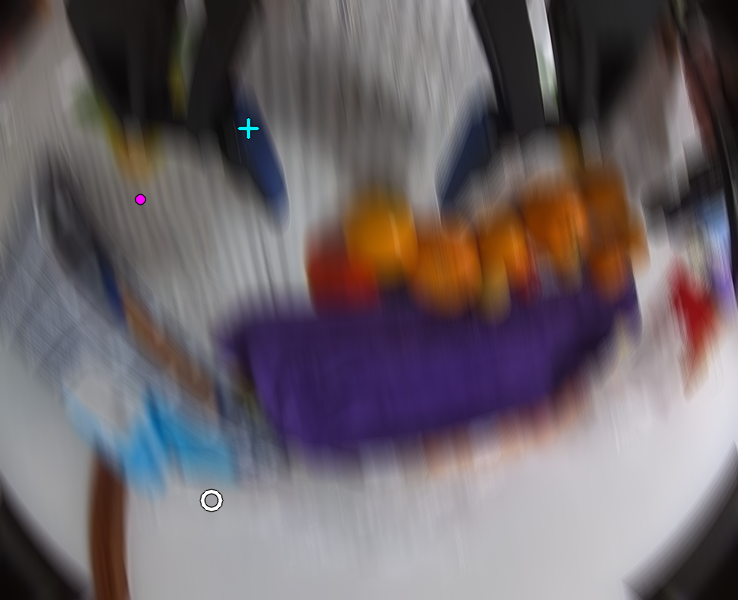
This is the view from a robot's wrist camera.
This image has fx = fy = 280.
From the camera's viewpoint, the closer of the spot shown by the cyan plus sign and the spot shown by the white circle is the spot shown by the cyan plus sign.
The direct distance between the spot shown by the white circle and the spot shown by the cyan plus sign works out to 49.9 cm.
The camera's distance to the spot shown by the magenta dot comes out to 11.2 cm.
